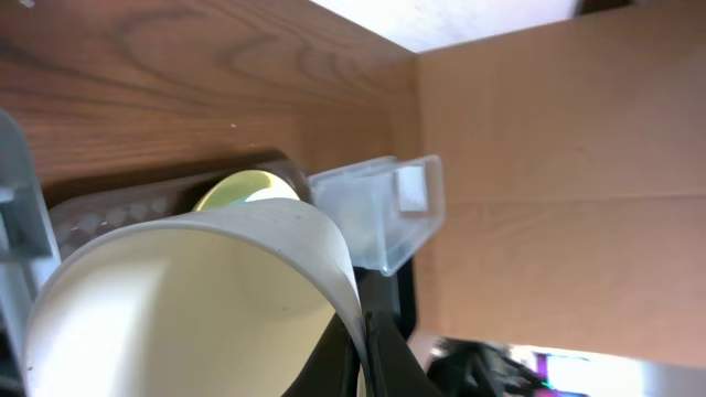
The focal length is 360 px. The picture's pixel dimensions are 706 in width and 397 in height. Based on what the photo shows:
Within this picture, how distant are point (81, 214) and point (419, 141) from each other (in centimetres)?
79.1

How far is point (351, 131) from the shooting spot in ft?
1.944

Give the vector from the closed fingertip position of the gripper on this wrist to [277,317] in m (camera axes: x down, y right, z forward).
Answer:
(0.016, -0.032, 0.054)

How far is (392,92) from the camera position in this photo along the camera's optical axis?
30.17 inches

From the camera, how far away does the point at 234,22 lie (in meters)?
0.367

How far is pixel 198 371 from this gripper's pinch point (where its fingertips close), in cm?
6.7

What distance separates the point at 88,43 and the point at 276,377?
0.257 meters

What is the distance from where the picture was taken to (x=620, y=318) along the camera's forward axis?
852mm

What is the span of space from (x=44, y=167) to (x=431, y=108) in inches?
33.75

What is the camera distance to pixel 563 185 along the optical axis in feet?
2.786

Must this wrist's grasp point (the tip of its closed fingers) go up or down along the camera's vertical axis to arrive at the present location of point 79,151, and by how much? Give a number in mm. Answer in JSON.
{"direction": "up", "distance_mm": 66}

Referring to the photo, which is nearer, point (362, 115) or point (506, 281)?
point (362, 115)

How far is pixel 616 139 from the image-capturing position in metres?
0.785

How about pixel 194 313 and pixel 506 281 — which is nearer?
pixel 194 313

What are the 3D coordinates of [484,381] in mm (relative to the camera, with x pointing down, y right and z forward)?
(252, 179, 493)

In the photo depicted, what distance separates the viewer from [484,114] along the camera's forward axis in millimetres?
894

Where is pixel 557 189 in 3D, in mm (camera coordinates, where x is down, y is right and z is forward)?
(-24, 486, 857)

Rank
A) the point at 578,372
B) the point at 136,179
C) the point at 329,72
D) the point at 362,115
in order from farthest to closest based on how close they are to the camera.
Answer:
the point at 578,372 → the point at 362,115 → the point at 329,72 → the point at 136,179

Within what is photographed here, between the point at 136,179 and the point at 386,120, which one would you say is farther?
the point at 386,120

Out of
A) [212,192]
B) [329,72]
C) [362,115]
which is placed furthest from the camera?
[362,115]

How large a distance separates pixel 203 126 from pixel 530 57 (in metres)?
0.782

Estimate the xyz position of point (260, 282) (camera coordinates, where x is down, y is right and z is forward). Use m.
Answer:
(0.035, -0.040, 0.150)

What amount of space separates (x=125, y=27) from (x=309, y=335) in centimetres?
27.0

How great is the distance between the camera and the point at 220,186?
0.319 meters

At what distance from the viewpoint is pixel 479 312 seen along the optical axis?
1.007m

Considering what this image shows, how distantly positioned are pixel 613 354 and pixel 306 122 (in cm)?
94.1

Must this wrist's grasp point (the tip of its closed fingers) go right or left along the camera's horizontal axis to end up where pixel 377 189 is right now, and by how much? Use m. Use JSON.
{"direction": "right", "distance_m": 0.027}
